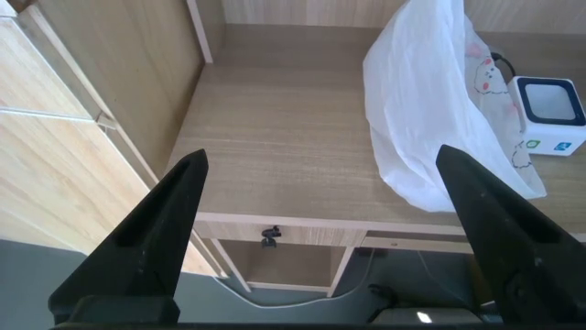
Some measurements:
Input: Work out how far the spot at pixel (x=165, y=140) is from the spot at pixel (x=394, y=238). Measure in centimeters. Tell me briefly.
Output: Roughly 41 cm in a straight line.
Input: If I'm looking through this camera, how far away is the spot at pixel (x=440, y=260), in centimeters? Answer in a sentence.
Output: The depth is 107 cm.
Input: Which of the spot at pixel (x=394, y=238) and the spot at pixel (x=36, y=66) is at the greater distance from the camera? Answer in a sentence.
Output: The spot at pixel (x=394, y=238) sits farther back.
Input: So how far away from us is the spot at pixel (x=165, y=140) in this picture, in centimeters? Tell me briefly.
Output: Depth: 50 cm.
